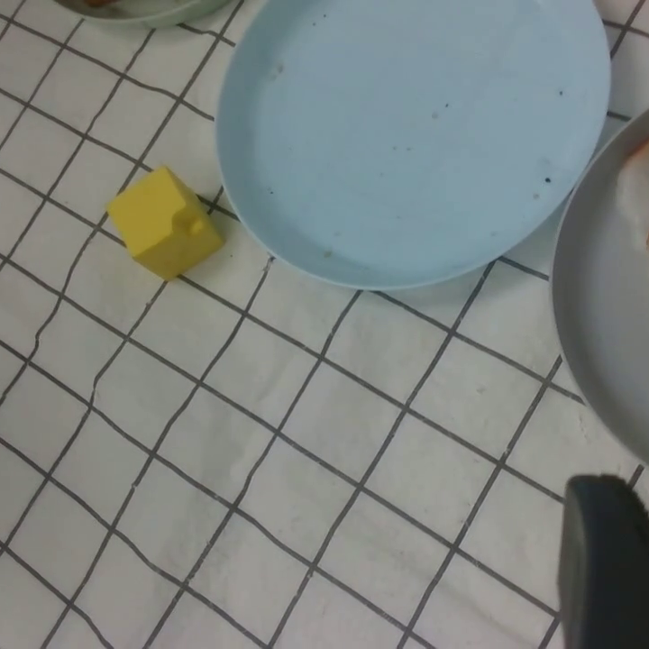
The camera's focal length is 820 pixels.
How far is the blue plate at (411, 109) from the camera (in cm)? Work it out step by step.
True size ≈ 18.1 cm
Edges: (216, 144), (595, 144)
Size in pixels = 595 - 216 = 379 px
Depth = focal length * true size / size in pixels = 820 * 18.1 / 379 = 39.2 cm
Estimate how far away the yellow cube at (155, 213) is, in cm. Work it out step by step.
True size ≈ 4.7 cm
Edges: (136, 183), (189, 267)
Size in pixels = sqrt((189 - 136)^2 + (267 - 183)^2) = 99 px
Depth = focal length * true size / size in pixels = 820 * 4.7 / 99 = 38.9 cm
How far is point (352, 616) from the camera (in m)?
0.34
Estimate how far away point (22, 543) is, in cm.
40.1
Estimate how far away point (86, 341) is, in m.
0.42
